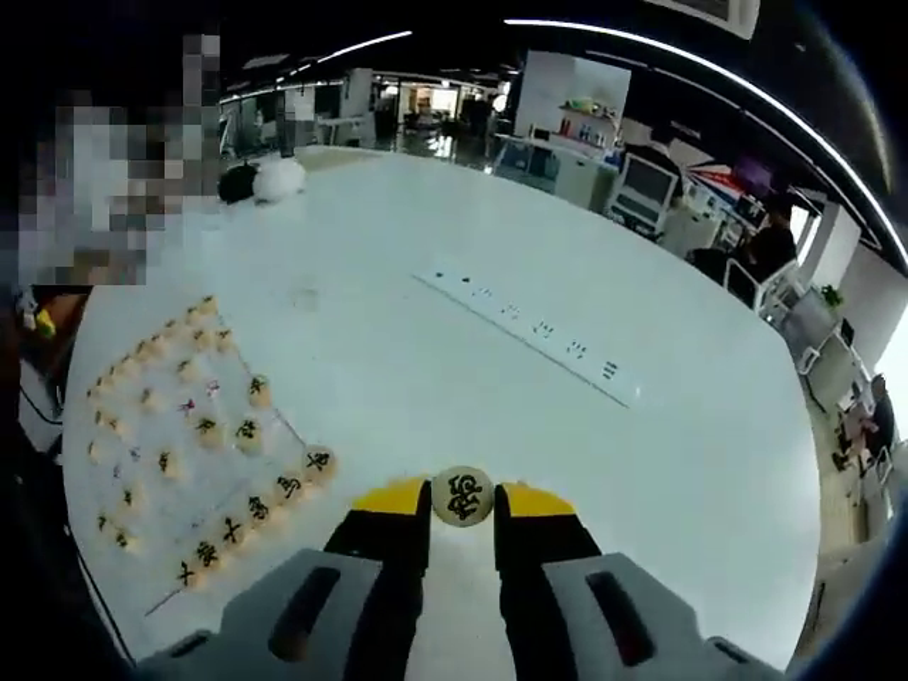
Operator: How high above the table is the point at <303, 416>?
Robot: Approximately 0.0 centimetres.
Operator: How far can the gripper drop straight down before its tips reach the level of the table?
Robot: Approximately 7.6 centimetres.
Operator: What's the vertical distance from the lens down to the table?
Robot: Approximately 20.3 centimetres.
